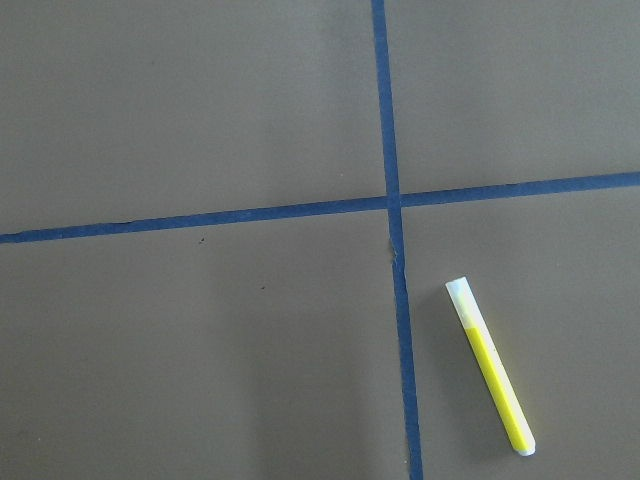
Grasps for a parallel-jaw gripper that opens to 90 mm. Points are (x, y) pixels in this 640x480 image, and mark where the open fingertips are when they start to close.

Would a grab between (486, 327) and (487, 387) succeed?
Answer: No

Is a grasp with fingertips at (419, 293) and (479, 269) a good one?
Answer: No

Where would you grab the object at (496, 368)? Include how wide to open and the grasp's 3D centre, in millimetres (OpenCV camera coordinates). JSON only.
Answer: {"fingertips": [[465, 373], [514, 355]], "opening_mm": 38, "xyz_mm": [125, 94, 342]}

